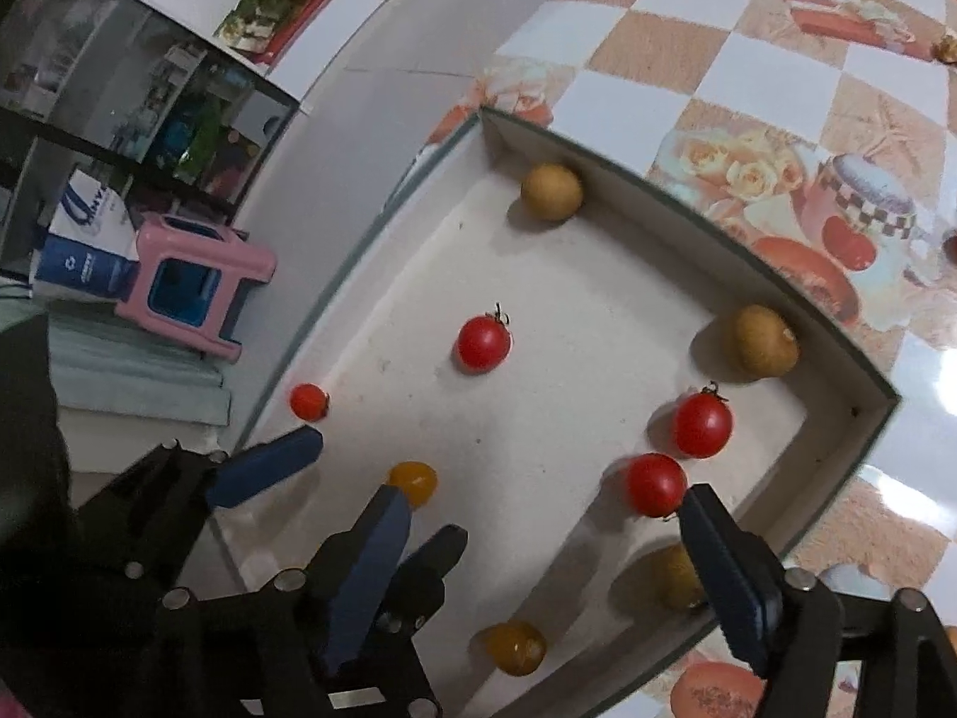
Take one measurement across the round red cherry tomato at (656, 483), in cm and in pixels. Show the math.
True size ~ 2.2 cm
Opposite edges: (656, 453), (656, 517)
Apparent size = 517 - 453 = 64 px
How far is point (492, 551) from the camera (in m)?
0.174
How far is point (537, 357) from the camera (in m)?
0.181
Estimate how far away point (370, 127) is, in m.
1.075
